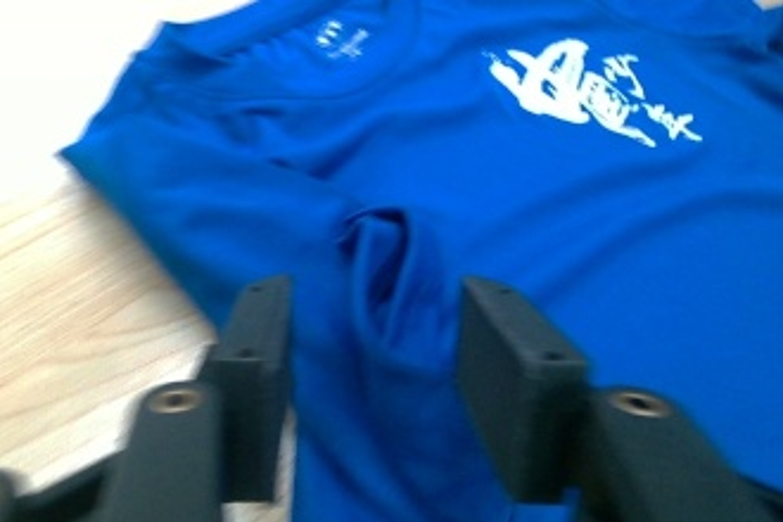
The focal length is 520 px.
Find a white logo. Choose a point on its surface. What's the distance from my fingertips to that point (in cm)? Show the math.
Where the fingertips would meet: pixel (376, 319), depth ≈ 11.4 cm
White logo: pixel (561, 91), depth ≈ 22.6 cm
Ahead = object depth − fingertip depth = 22.6 − 11.4 = 11.2 cm
Right of the fingertips ≈ 9.1 cm
Down from the fingertips ≈ -9.3 cm
Total distance = √(ahead² + right² + down²) = √(11.2² + 9.1² + (-9.3)²) = 17.2 cm
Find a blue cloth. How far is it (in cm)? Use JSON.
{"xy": [570, 148], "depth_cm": 20.7}
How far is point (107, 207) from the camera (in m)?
0.17
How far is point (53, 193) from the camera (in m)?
0.17
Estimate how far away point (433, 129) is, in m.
0.20
